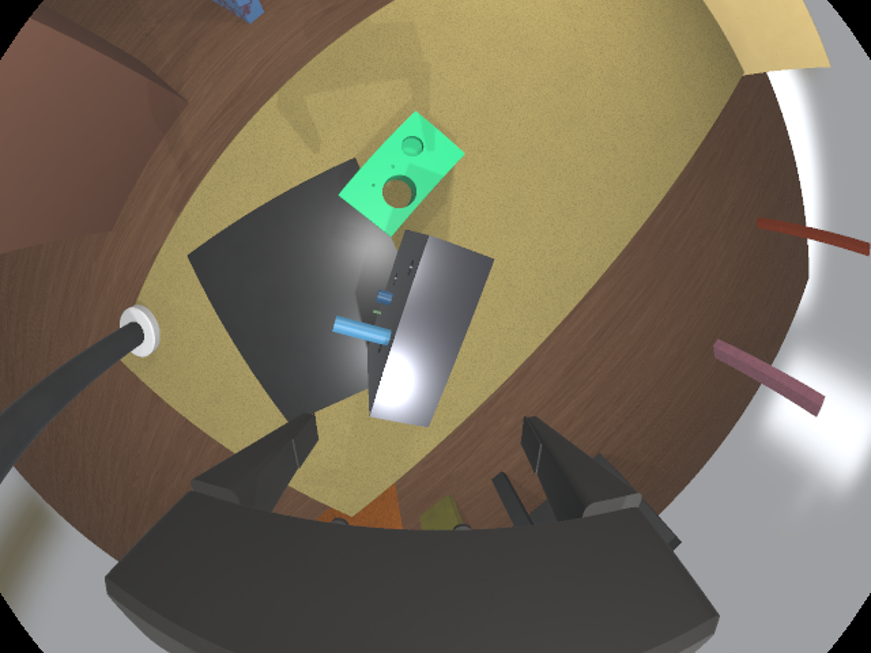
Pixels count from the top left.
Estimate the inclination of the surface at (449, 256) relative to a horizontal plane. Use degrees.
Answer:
0 degrees
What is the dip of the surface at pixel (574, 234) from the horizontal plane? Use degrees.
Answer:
0 degrees
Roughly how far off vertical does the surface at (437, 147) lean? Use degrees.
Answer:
90 degrees
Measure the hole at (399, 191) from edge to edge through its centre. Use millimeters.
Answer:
44 millimeters
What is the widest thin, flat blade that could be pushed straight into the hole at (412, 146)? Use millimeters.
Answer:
29 millimeters
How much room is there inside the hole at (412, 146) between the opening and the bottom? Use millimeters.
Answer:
11 millimeters
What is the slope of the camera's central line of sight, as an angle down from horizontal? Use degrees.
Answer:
68 degrees
